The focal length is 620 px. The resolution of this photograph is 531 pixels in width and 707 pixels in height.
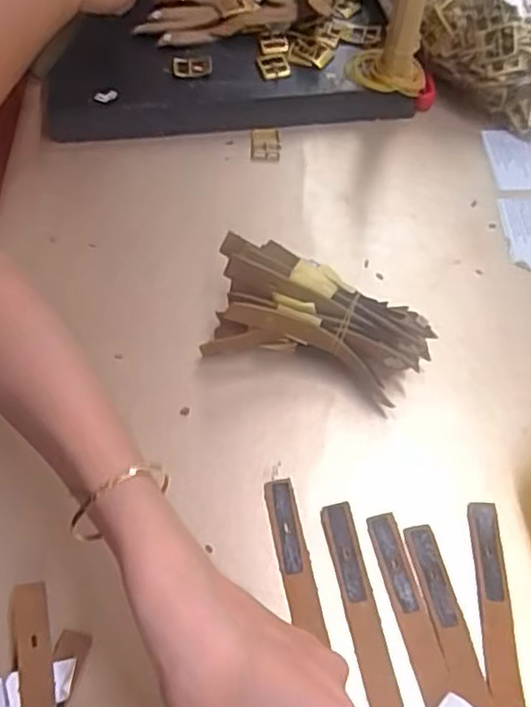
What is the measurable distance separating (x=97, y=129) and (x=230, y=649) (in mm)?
439

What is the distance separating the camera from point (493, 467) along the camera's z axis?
0.384m

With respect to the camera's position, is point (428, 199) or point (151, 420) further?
point (428, 199)

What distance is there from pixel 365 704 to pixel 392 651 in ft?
0.099

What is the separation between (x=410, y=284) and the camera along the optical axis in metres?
0.459

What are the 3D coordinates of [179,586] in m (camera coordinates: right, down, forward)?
(-0.035, 0.094, 0.242)

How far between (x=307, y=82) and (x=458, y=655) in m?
0.449

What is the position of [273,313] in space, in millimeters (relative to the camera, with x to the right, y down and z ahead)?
(4, -24, 393)

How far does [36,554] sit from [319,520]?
165mm

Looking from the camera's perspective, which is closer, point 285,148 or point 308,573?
point 308,573

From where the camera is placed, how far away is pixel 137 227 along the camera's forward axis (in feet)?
1.580

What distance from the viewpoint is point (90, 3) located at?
50.1 centimetres

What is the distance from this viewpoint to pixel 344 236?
0.484 meters

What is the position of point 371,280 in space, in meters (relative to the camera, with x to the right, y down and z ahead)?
(0.076, -0.051, 0.463)

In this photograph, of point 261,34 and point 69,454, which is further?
point 261,34

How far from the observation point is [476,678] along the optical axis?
309 millimetres

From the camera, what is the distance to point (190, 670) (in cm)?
22.9

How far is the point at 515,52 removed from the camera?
0.520 m

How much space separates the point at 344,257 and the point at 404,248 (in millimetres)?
45

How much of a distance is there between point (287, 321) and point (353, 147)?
0.692 ft

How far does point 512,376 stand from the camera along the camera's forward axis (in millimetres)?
420

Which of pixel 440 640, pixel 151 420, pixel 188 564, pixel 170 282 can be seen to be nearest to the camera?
pixel 188 564

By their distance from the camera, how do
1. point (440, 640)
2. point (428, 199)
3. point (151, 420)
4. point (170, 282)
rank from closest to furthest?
point (440, 640), point (151, 420), point (170, 282), point (428, 199)
